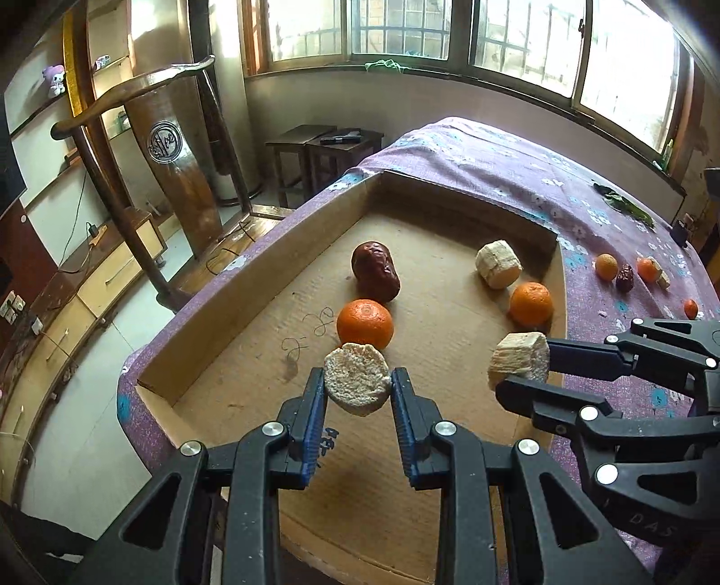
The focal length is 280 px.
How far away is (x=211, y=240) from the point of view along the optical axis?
0.66 m

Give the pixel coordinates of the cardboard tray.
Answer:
[252, 306]

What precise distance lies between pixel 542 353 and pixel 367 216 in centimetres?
22.0

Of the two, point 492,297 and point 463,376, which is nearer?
point 463,376

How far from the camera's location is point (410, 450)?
0.241ft

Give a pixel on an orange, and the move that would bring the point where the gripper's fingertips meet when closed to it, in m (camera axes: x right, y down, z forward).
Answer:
[365,324], offset (0.003, -0.023, 0.023)

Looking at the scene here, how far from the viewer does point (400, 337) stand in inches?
7.14

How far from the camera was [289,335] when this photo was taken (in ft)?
0.60

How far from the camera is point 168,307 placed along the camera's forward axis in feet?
1.83

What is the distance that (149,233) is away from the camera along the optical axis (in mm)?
1144

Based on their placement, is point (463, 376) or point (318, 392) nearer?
point (318, 392)

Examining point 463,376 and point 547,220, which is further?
point 547,220

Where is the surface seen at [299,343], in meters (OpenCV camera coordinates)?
(-0.040, 0.026, 0.178)

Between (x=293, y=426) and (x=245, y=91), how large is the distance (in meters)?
2.13

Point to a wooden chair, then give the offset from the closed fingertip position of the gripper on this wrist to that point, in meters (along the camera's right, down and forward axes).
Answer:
(149, 149), offset (-0.462, -0.373, 0.272)

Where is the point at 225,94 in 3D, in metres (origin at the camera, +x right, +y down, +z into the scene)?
(-0.798, -1.240, 1.148)

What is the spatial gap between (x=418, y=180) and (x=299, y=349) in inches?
8.22

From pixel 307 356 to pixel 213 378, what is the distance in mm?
66

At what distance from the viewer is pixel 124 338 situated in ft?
3.31

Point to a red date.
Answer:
[376,271]

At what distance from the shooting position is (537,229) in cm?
22.5

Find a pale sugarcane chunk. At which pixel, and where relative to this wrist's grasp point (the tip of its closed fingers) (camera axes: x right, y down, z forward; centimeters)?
(357, 377), offset (-0.1, -0.4, -2.0)
